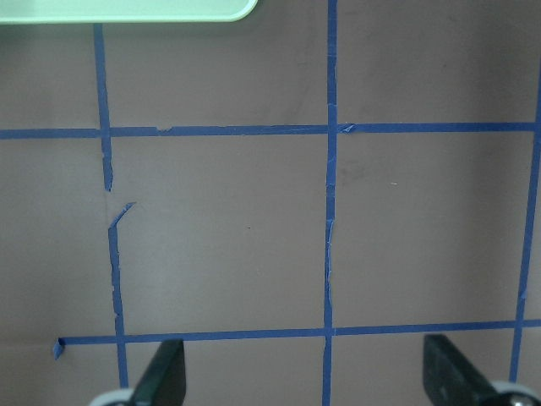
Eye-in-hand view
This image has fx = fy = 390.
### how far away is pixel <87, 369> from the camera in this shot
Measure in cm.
46.6

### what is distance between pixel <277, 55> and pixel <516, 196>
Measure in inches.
12.6

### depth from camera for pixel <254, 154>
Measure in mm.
432

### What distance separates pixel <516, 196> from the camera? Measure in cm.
45.7

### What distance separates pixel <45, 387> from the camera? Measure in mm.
467

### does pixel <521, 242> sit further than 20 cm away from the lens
yes

